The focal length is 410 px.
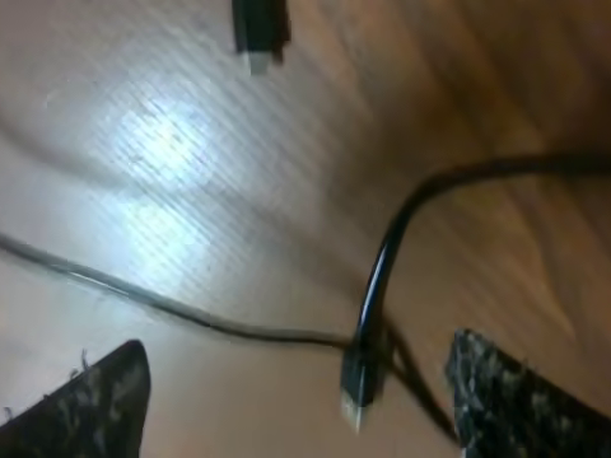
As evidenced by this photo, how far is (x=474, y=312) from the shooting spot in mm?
154

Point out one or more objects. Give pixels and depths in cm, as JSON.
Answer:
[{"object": "small black plug", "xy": [358, 381], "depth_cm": 16.6}]

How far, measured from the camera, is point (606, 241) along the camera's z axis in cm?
13.6

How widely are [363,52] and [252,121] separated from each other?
0.133 ft

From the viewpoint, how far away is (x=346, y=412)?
7.30 inches

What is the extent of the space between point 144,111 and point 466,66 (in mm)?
104

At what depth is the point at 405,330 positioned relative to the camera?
0.162 metres

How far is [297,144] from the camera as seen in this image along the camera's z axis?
0.449 feet

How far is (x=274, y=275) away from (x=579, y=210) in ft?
0.344

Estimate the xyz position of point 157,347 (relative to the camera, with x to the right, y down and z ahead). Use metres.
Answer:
(-0.068, 0.055, 0.187)

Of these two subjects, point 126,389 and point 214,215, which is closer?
point 126,389

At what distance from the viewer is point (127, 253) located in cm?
16.7

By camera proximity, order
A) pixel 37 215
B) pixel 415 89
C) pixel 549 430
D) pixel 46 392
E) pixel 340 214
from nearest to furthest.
pixel 549 430 < pixel 415 89 < pixel 340 214 < pixel 37 215 < pixel 46 392

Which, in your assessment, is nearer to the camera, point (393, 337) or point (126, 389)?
point (126, 389)

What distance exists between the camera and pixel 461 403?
0.292ft

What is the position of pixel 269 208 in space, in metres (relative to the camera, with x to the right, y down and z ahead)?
(-0.013, -0.008, 0.148)

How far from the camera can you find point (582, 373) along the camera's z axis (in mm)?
158

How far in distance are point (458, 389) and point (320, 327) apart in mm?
82
